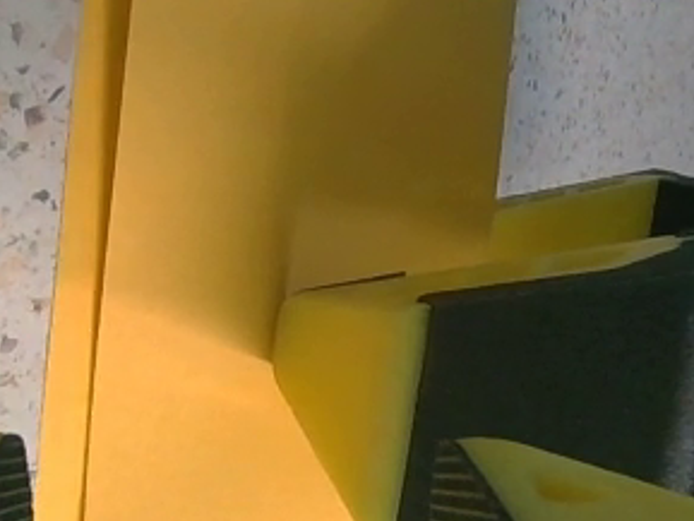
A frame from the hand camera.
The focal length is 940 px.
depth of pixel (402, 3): 16.1 cm.
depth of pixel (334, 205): 16.4 cm.
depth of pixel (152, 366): 15.2 cm.
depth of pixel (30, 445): 14.0 cm.
